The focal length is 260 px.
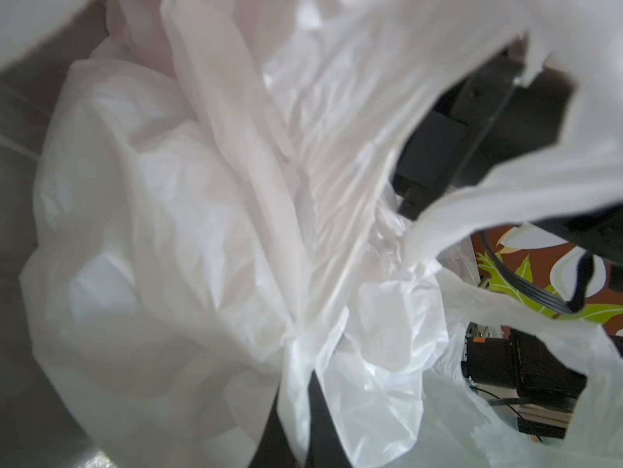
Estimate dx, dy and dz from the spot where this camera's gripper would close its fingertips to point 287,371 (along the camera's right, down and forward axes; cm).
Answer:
(-0.2, -1.2, -1.8)

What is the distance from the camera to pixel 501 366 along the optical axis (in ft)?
1.273

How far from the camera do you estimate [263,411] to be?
0.081 m

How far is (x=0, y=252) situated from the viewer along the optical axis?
94 millimetres

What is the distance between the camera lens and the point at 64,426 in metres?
0.103

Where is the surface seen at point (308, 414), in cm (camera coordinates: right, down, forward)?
(-0.1, 4.5, 7.0)

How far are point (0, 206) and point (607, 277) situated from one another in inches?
32.28

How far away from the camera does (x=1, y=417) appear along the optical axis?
0.092m

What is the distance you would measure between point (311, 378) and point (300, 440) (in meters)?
0.022

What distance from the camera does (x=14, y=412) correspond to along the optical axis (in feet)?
0.309

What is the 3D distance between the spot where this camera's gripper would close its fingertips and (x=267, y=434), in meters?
0.033

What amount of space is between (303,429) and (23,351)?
0.381 feet

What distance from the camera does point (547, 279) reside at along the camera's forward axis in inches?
23.31

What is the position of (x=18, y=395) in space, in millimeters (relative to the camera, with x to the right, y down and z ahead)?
(-114, 58, 95)

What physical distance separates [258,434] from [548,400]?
429mm

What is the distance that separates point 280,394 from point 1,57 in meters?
0.167

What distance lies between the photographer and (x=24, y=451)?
0.095 meters

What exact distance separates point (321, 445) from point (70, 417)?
11.6cm

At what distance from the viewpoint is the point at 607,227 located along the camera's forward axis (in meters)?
0.083

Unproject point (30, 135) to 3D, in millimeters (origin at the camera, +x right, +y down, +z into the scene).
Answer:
(-120, -39, 105)
